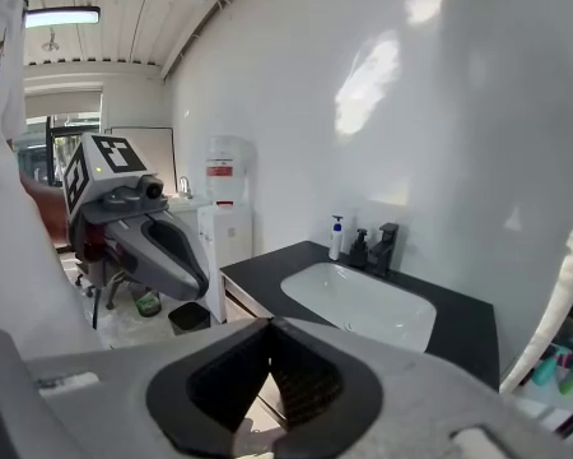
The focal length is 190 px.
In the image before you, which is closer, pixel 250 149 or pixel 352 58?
pixel 352 58

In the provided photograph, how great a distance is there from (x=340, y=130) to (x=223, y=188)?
2.276ft

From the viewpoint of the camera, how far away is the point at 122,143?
0.158 m

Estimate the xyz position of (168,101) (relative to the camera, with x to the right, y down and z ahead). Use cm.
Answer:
(-159.4, -175.9, 204.6)

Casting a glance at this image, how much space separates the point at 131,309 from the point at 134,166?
1629mm

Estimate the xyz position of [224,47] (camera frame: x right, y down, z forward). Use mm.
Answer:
(-443, -1372, 1067)

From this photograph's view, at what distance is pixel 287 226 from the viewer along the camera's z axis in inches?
39.82

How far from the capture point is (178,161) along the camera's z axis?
6.667 feet

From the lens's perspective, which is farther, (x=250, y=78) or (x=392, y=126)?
(x=250, y=78)

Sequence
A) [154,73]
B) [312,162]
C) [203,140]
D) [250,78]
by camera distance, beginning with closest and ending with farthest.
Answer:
[312,162] < [250,78] < [203,140] < [154,73]

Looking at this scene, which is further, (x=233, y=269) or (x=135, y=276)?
(x=233, y=269)

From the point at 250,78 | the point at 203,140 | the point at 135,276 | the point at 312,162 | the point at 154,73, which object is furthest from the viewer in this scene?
the point at 154,73

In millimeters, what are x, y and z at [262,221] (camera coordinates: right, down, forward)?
(-140, -49, 1137)

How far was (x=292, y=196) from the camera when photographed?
0.945 metres

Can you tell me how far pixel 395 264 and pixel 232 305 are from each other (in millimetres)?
593

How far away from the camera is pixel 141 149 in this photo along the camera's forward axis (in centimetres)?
189.9

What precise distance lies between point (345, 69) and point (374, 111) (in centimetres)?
22.4

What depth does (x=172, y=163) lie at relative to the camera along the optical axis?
7.115 feet

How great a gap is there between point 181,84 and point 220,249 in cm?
206.3

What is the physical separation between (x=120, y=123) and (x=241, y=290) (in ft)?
9.016

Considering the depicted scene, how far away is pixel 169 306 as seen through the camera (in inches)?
51.46

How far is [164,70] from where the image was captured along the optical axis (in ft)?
5.777

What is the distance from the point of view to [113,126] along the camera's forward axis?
168.6 centimetres
